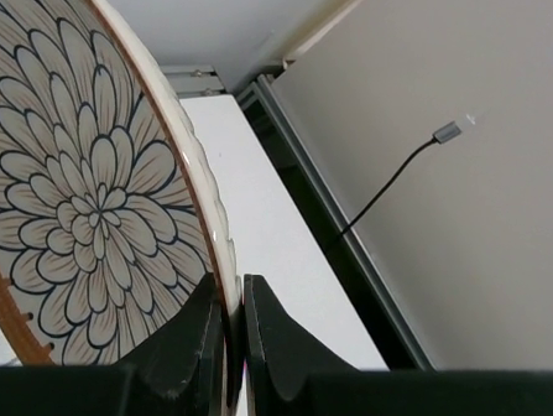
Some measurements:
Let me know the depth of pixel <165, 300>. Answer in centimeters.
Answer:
Around 20.2 cm.
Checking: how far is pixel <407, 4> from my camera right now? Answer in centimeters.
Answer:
I'd estimate 71.7 cm.
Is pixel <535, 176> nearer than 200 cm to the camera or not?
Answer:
Yes
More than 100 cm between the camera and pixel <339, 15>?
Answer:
No
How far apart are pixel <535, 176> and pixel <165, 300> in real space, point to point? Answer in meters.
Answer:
0.627 m or so.
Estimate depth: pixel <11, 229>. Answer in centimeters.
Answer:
It's 22.8 cm away.
